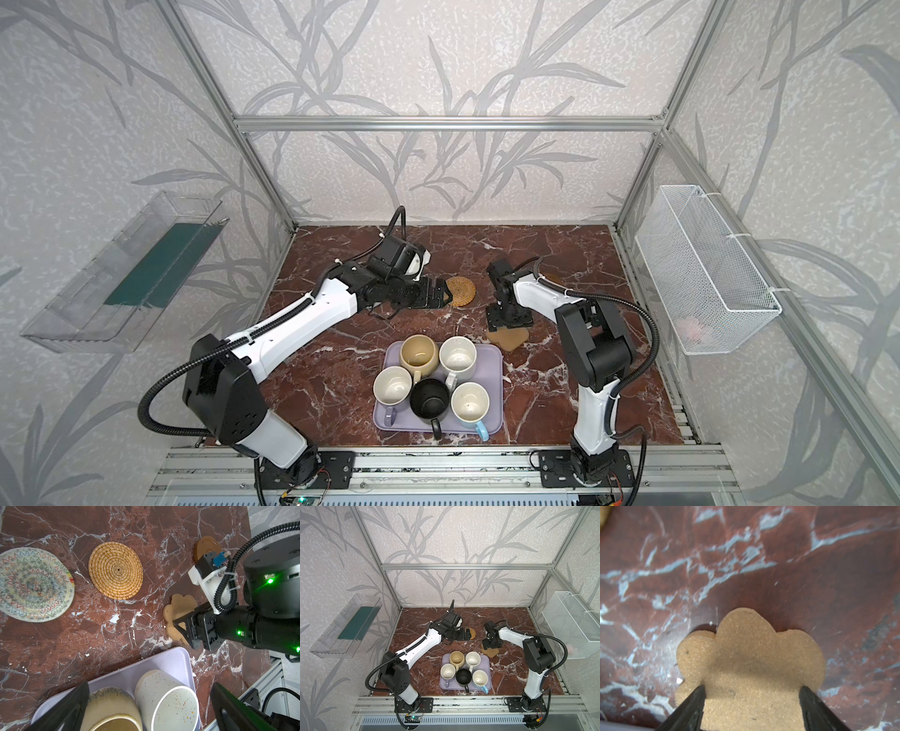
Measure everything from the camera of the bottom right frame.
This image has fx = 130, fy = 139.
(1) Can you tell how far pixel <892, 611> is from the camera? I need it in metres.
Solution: 0.083 metres
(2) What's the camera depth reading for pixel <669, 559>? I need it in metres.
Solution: 0.076 metres
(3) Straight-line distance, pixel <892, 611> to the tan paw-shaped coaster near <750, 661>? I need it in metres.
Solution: 0.099 metres
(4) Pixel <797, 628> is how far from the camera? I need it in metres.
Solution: 0.088 metres
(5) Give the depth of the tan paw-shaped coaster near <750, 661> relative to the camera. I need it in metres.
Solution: 0.089 metres
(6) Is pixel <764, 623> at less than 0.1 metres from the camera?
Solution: yes
